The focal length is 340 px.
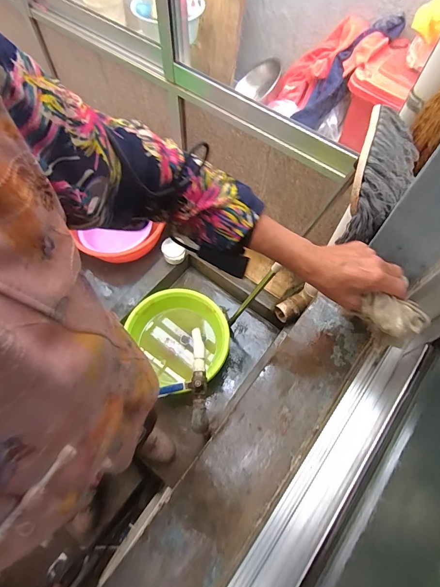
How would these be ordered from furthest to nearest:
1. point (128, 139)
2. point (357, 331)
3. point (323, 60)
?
point (323, 60) > point (357, 331) > point (128, 139)

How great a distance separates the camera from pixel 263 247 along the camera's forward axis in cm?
42.5

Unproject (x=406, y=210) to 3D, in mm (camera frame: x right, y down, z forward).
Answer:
(252, -112, 461)

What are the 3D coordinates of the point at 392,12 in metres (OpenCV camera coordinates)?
(0.710, -1.155, 1.398)

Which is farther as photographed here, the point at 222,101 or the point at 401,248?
the point at 222,101

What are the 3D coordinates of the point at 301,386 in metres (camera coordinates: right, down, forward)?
(0.133, 0.151, 0.558)

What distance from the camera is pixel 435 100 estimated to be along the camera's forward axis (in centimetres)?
55.9

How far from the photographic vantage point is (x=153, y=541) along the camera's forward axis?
1.529 ft

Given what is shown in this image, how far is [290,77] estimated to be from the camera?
1.756 meters

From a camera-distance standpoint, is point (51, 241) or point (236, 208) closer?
point (51, 241)

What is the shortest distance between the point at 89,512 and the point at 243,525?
80.6cm

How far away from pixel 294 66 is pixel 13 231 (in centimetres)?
197.5

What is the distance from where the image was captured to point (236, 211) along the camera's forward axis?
1.283 feet

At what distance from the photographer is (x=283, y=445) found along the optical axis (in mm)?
510

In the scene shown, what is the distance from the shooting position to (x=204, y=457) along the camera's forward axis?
0.517 m

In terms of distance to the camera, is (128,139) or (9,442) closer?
(9,442)

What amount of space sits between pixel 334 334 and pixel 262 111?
718 millimetres

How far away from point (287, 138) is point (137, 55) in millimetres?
626

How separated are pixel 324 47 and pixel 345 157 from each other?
1.056m

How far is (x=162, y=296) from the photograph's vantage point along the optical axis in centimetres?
141.5

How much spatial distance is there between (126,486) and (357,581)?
0.740 meters

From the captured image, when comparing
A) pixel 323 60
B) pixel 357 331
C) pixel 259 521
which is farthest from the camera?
pixel 323 60

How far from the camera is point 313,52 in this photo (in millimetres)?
1687
